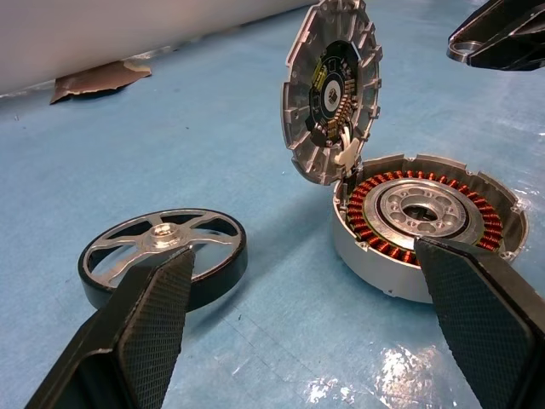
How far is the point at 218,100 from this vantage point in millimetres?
375

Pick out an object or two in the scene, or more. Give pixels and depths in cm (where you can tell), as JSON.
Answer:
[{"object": "rotor", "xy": [162, 256], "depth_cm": 8.8}, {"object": "housing", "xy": [426, 217]}]

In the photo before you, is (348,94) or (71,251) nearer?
(348,94)

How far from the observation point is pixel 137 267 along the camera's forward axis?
82mm

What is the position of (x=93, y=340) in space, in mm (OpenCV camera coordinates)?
(-34, 25, 62)

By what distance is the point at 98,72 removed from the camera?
1.507ft

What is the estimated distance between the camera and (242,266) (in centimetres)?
17.0

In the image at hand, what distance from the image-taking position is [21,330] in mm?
169

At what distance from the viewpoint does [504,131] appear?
295 millimetres

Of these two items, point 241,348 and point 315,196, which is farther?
point 315,196

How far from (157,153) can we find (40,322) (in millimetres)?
172

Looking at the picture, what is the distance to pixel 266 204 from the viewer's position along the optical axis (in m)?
0.23

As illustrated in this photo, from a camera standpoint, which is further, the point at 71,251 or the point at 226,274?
the point at 71,251

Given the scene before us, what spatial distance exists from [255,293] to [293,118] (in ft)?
0.30

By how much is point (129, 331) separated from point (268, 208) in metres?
0.17

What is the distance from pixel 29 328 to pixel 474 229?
228 mm

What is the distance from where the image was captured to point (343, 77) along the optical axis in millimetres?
172

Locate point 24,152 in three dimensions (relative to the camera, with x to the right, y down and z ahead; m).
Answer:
(-0.243, -0.055, 0.322)
